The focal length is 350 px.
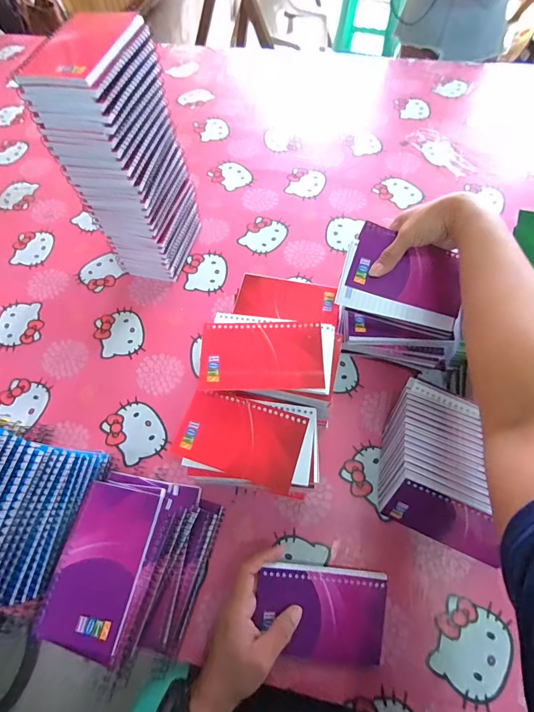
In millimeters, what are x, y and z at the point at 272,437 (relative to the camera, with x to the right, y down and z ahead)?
(6, 87, 377)

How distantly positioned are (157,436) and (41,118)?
37.9 cm

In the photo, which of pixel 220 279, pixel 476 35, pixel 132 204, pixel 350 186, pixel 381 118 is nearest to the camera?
pixel 132 204

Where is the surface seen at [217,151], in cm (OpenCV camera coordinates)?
(-10.3, -42.5, 73.6)

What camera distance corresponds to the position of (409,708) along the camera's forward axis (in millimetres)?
341

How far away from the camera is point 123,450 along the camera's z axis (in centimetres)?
46.1

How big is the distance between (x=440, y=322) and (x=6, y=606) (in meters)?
0.499

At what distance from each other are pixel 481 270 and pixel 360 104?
0.684m

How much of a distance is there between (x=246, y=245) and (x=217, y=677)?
0.561m

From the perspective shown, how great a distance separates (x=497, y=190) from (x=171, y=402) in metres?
0.688

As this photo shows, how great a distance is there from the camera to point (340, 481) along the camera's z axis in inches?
17.08

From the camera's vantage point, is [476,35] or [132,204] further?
[476,35]

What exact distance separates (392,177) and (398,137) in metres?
0.124

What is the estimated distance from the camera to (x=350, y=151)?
709 millimetres

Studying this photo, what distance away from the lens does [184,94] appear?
0.828m

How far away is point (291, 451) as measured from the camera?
368 millimetres

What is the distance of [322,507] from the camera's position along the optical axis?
16.60 inches

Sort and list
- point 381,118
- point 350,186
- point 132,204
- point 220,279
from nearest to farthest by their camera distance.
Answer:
point 132,204 < point 220,279 < point 350,186 < point 381,118

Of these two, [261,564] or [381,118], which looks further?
[381,118]

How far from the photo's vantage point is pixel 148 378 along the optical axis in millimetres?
505

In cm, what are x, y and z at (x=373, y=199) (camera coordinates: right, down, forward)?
(19.5, -28.6, 65.0)

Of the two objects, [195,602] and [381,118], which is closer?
[195,602]

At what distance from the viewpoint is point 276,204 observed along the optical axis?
65.5cm
